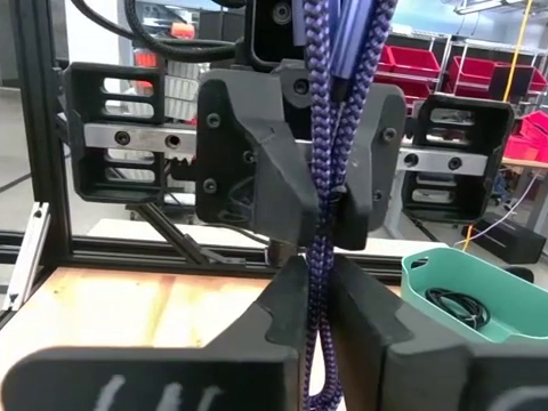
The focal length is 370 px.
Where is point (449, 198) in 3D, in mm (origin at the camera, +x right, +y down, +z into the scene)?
(82, -3, 171)

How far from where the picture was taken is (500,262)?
264.6cm

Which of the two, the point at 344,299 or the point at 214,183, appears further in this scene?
the point at 214,183

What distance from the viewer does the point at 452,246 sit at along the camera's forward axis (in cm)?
273.9

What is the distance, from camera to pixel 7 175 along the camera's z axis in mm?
3136

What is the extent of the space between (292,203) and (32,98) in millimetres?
514

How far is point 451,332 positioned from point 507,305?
57.6 cm

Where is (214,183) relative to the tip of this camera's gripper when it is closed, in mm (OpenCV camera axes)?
(-34, -28, 34)

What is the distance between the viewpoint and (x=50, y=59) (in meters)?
0.465

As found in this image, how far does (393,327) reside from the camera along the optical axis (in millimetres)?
63

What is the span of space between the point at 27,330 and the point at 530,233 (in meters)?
3.071

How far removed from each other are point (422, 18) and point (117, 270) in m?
5.070

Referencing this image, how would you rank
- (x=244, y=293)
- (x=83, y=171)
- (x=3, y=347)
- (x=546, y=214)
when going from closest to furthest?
(x=83, y=171), (x=3, y=347), (x=244, y=293), (x=546, y=214)

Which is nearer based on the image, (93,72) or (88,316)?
(93,72)

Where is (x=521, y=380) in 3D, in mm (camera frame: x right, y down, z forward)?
(24, 17, 35)

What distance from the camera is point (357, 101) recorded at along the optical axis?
0.276 feet

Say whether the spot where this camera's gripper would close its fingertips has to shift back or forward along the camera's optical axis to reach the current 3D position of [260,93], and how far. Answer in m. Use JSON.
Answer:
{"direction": "forward", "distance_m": 0.023}

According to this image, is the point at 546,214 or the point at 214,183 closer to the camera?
the point at 214,183

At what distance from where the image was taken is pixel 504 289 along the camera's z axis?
1.753ft

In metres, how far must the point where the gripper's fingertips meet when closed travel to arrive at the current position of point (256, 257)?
0.526

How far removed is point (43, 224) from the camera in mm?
516

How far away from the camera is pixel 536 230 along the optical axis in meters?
2.870

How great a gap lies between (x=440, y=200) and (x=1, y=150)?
179.93 inches

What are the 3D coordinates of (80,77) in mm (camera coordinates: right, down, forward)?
(-79, -52, 149)

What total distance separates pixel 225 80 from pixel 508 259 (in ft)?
10.034

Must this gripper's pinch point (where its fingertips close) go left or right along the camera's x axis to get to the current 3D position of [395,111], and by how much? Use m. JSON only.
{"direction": "right", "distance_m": 0.035}

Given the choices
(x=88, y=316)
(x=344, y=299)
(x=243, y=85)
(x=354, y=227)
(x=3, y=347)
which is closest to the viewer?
(x=344, y=299)
